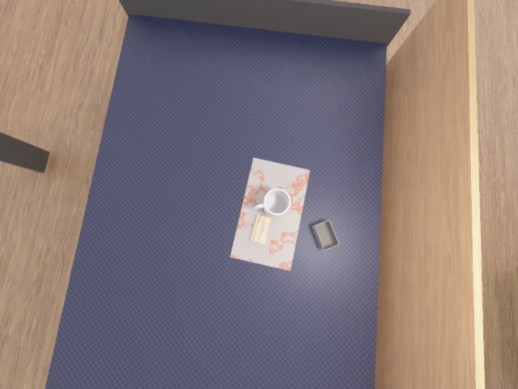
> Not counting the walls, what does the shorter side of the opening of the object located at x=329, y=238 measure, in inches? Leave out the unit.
2.1
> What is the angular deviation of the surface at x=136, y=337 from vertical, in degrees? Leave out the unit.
90
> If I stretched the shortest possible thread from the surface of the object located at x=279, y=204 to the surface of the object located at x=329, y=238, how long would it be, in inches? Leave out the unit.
4.5
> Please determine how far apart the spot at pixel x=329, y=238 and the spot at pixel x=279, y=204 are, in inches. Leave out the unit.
8.6
